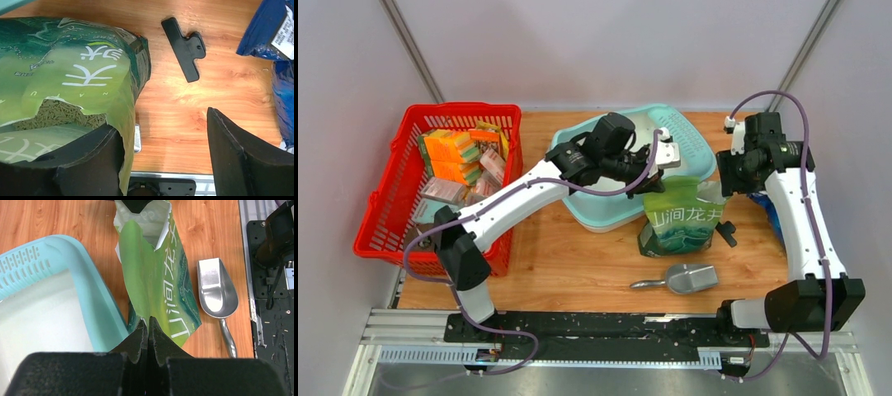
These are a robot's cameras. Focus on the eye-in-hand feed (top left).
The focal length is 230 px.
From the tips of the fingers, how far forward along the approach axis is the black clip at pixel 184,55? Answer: 16.8 cm from the fingertips.
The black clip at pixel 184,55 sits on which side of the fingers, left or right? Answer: Right, I think.
